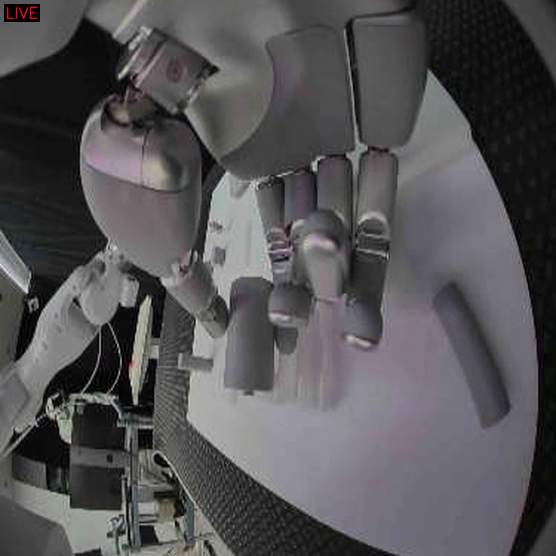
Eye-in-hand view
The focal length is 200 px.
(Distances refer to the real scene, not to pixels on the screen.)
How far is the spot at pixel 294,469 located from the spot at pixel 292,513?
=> The spot at pixel 292,513 lies at a distance from the spot at pixel 294,469 of about 3.2 cm.
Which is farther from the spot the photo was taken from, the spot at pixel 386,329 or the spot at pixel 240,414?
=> In terms of distance to the camera, between the spot at pixel 386,329 and the spot at pixel 240,414 the larger belongs to the spot at pixel 240,414.
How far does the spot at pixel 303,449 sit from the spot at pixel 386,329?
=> The Euclidean distance from the spot at pixel 386,329 to the spot at pixel 303,449 measures 8.6 cm.
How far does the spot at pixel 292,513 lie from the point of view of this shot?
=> The distance from the camera to the spot at pixel 292,513 is 10.8 cm.
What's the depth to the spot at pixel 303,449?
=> From where the picture was taken, the spot at pixel 303,449 is about 11.9 cm away.
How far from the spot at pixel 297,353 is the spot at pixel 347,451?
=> The distance of the spot at pixel 347,451 from the spot at pixel 297,353 is about 6.5 cm.
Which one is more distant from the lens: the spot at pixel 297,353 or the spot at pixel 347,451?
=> Of the two, the spot at pixel 297,353 and the spot at pixel 347,451, the farther is the spot at pixel 297,353.
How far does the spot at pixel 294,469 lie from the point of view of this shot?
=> The depth of the spot at pixel 294,469 is 11.9 cm.
